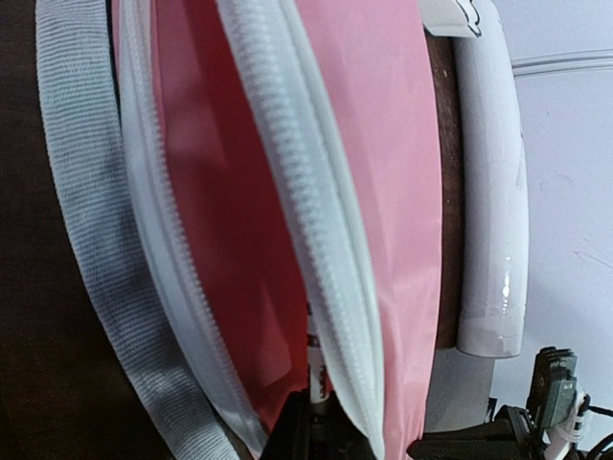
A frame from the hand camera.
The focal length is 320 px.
range to the spot at pixel (x=541, y=430) (cm) = 16
range to the spot at pixel (x=204, y=17) (cm) = 7
range to the spot at pixel (x=368, y=354) (cm) = 7
